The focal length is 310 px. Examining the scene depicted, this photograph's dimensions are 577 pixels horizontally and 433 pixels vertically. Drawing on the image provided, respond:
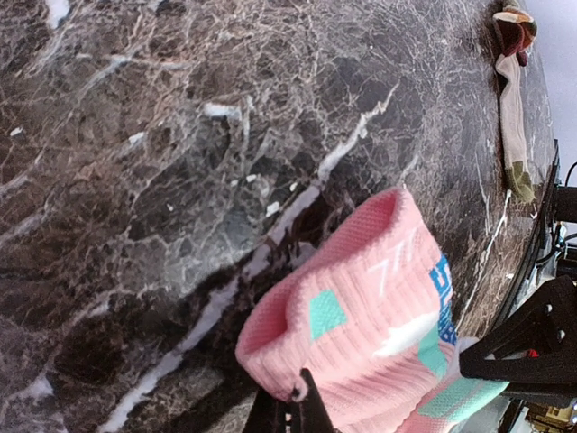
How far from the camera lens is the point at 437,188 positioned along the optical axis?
0.494ft

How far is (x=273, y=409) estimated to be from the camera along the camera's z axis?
65 mm

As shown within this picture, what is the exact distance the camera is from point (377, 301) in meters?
0.098

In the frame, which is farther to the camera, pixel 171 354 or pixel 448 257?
pixel 448 257

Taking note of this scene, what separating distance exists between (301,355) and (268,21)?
102 millimetres

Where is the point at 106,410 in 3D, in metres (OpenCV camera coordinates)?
(-0.052, 0.057, 0.069)

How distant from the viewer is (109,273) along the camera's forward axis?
2.75 inches

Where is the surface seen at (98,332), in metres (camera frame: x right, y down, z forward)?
(-0.048, 0.030, 0.069)

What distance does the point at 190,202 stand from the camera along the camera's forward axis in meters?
0.080

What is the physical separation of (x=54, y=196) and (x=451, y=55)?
0.210 m

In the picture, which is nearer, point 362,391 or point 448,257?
point 362,391

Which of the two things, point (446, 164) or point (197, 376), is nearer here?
point (197, 376)

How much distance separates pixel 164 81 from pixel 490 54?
271 millimetres

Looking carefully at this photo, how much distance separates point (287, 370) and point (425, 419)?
11.2 centimetres

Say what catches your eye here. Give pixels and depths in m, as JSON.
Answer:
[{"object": "tan sock", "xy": [513, 100], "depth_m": 0.223}]

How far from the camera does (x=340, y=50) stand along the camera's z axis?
10.4 centimetres

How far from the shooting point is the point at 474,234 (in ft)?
0.618

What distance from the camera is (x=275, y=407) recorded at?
0.066 meters
